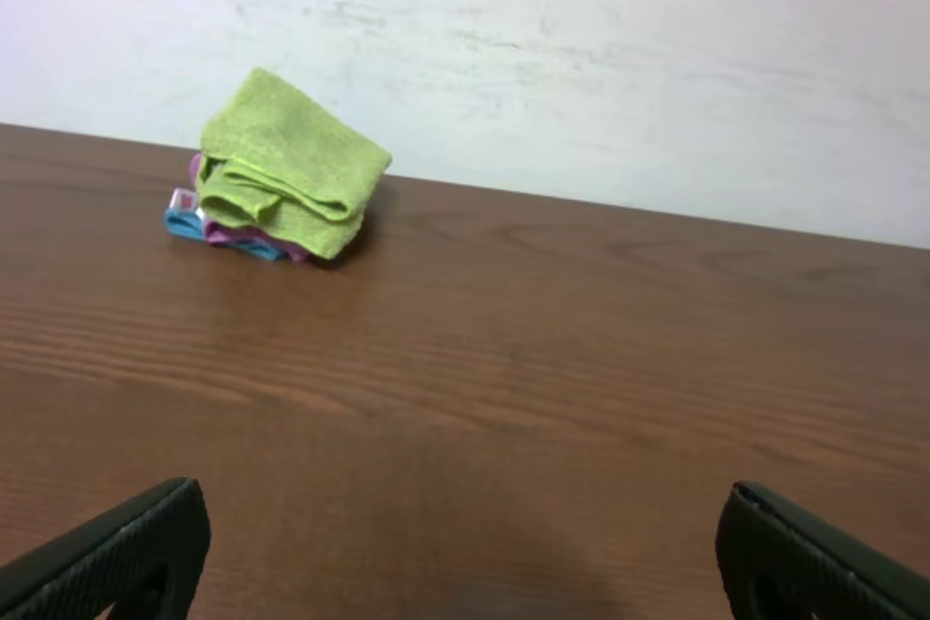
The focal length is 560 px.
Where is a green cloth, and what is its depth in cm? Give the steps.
Pixel: (291, 171)
Endpoints: (205, 127), (363, 207)
Size in the image = √((363 − 205)² + (207 − 127)²) = 177 px
Actual size ≈ 12.9 cm
Depth = focal length × actual size ÷ size in the image = 560 × 12.9 ÷ 177 = 40.8 cm
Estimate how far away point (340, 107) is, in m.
0.59
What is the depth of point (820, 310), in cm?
49.0
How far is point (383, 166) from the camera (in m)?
0.47
